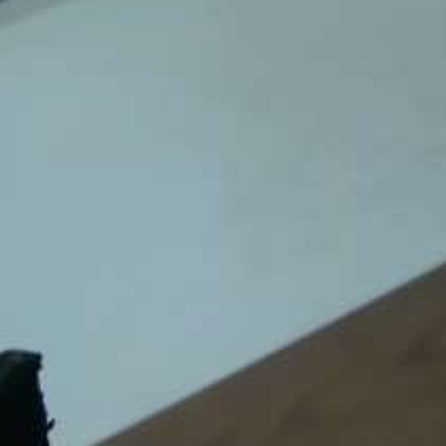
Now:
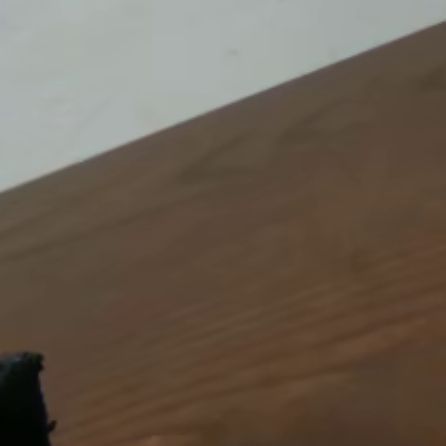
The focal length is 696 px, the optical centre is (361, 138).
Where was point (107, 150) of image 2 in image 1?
[104, 439]
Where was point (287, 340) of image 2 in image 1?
out of view
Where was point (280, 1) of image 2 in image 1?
[267, 278]
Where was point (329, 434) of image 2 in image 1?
out of view
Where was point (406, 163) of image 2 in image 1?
out of view
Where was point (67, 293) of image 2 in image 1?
out of view
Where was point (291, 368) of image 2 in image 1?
out of view
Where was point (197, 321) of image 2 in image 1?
out of view
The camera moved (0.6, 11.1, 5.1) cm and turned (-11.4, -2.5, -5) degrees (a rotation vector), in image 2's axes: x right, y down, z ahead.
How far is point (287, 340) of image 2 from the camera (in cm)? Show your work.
Same point in image 1: out of view, so can't triangulate
Depth ≈ 35.3 cm
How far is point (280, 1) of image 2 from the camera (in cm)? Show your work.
Same point in image 1: (267, 278)
Lens distortion: small
With the camera's turn undone = (267, 278) rotated by (11.4, 2.5, 5) degrees = (294, 130)
Parallax in y = 130 − 1 = 129 px
Pixels from centre = 130 − 138 = -8 px
Depth = (focal length × move down − pixels from centre × move ahead) / parallax = (696 × 11.1 − (-8) × 5.1) / 129 = (7725.6 − (-40.8)) / 129 = 7766.4 / 129 = 60.2 cm
